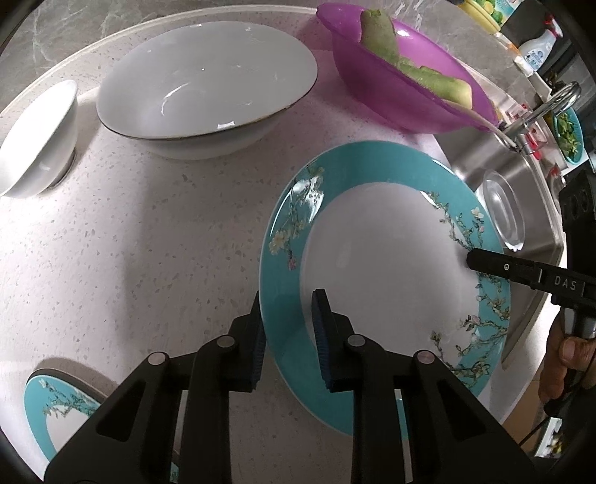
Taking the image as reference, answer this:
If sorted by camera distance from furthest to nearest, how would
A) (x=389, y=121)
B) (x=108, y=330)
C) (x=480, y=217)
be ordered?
(x=389, y=121), (x=480, y=217), (x=108, y=330)

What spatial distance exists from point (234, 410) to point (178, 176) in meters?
0.15

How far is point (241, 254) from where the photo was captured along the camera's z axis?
130 mm

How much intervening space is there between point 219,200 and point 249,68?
150mm

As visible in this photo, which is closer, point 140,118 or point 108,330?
point 108,330

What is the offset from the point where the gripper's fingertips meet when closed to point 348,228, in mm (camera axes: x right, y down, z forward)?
(35, -40, 5)

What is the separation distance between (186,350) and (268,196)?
10.6 cm

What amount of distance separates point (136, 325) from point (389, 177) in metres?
0.19

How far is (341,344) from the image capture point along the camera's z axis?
2.92 inches

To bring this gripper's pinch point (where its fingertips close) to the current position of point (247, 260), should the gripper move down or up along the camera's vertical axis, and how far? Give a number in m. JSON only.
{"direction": "up", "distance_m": 0.022}

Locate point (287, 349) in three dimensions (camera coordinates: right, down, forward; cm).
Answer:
(-0.2, 4.8, 9.1)

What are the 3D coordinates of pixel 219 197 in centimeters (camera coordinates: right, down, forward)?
(-4.6, -2.5, 13.8)

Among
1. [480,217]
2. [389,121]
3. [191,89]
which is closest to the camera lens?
[480,217]

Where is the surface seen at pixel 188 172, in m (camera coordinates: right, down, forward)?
(-0.070, -0.044, 0.139)

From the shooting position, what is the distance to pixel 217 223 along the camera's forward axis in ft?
0.44

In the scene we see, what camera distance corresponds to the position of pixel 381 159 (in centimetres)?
14.1

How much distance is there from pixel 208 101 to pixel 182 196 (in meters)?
0.09

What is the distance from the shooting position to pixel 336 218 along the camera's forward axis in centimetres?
13.6

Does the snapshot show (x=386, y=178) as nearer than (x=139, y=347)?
No

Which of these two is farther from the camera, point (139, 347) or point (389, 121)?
point (389, 121)

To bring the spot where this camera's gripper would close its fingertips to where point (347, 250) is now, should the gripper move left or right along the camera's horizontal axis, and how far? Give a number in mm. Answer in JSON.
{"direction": "right", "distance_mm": 33}

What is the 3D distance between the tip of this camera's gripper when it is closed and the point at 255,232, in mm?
44

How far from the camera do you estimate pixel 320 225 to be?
0.13m

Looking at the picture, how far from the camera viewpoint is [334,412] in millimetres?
80

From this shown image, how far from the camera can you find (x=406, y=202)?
0.497ft

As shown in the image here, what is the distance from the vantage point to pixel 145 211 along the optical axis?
126 millimetres

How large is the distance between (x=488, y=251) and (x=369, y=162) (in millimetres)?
117
